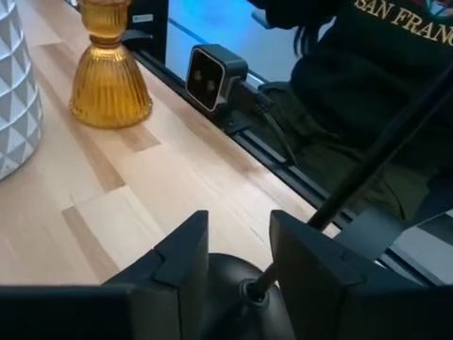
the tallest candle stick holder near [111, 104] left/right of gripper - left
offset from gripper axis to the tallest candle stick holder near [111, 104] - 3.8 in left / 0.9 in up
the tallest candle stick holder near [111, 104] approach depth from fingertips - 6.4 in
